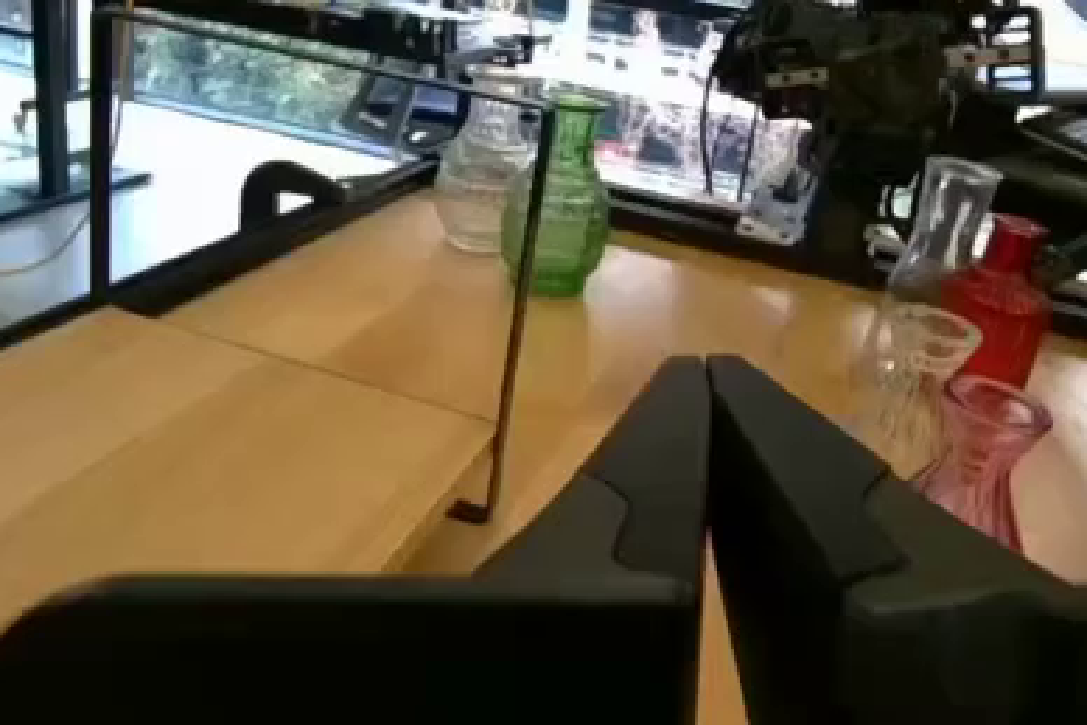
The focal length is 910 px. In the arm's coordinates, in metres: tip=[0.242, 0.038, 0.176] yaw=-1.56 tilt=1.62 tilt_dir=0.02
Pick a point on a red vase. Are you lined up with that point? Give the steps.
Red vase: pixel (993, 295)
Spot straight below the gripper: below the picture
Gap right in the picture ≈ 0.221 m
Gap up in the picture ≈ 0.375 m
Picture right, in the arm's axes = (cos(yaw), sin(yaw)) = (cos(-1.56), sin(-1.56)) = (0.011, -1.000)
Picture up, in the arm's axes = (-sin(yaw), cos(yaw)) = (1.000, 0.011)
Move = gap right × picture right + gap up × picture up = 0.221 × (0.011, -1.000) + 0.375 × (1.000, 0.011) = (0.377, -0.217) m
New position = tip + move = (0.242, 0.038) + (0.377, -0.217) = (0.619, -0.179) m
Distance to move = √(0.377² + (-0.217)²) = 0.435 m
Lined up (within 0.02 m)? 0.435 ≥ 0.02, so no
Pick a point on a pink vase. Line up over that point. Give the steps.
Pink vase: pixel (993, 418)
Spot straight below the gripper: below the picture
Gap right in the picture ≈ 0.138 m
Gap up in the picture ≈ 0.184 m
Picture right, in the arm's axes = (cos(yaw), sin(yaw)) = (cos(-1.56), sin(-1.56)) = (0.011, -1.000)
Picture up, in the arm's axes = (-sin(yaw), cos(yaw)) = (1.000, 0.011)
Move = gap right × picture right + gap up × picture up = 0.138 × (0.011, -1.000) + 0.184 × (1.000, 0.011) = (0.186, -0.136) m
New position = tip + move = (0.242, 0.038) + (0.186, -0.136) = (0.428, -0.098) m
Distance to move = √(0.186² + (-0.136)²) = 0.230 m
Lined up before moving (within 0.02 m)? 0.230 ≥ 0.02, so no
